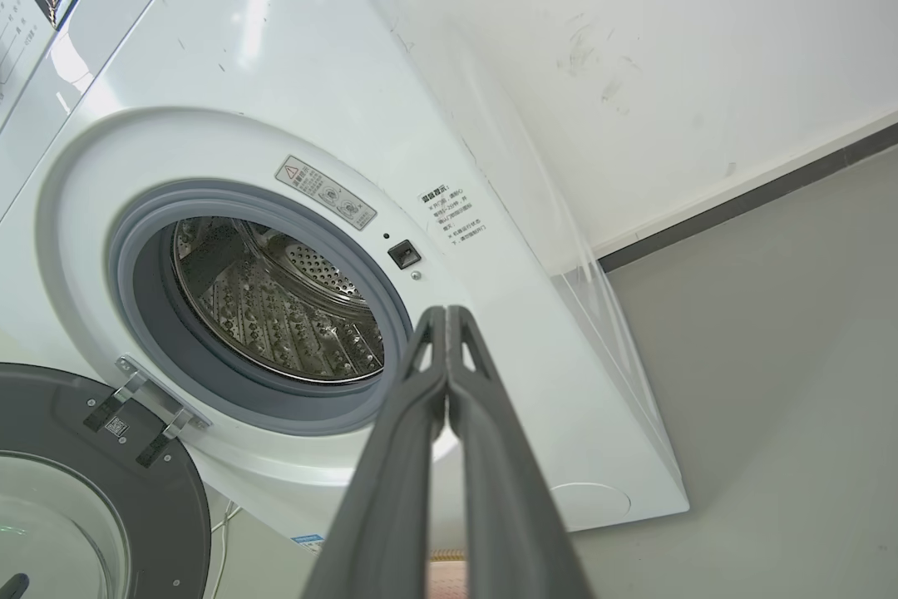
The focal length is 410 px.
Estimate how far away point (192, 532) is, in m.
0.513
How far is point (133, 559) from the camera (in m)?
0.464
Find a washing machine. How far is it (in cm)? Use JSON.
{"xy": [212, 198], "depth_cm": 35.1}
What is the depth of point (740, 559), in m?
0.441
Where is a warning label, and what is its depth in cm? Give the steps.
Position in the image: (297, 173)
Edges: (281, 165), (370, 220)
Size in the image = √((370 - 281)² + (220 - 165)²) = 105 px
True size ≈ 8.2 cm
Distance from the camera = focal length × true size / size in the image = 410 × 8.2 / 105 = 32.0 cm
